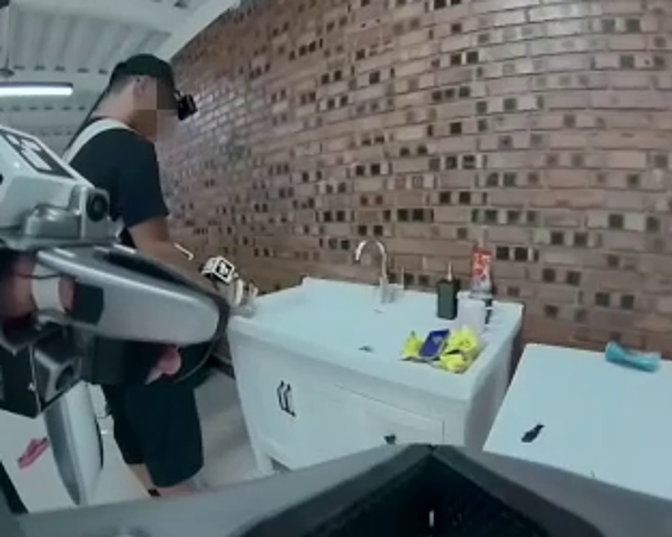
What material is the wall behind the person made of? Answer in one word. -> Brick
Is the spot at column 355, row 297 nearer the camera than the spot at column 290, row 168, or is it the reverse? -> The spot at column 355, row 297, by the look of it.
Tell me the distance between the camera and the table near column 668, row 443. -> Depth: 0.319 m.
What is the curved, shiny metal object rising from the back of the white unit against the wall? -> A faucet
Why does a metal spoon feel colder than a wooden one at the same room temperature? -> Metal conducts heat away from your hand faster than wood does.
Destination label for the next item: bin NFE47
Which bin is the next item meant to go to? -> Bin NFE47
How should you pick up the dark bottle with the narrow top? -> Grip its body gently, keeping it upright
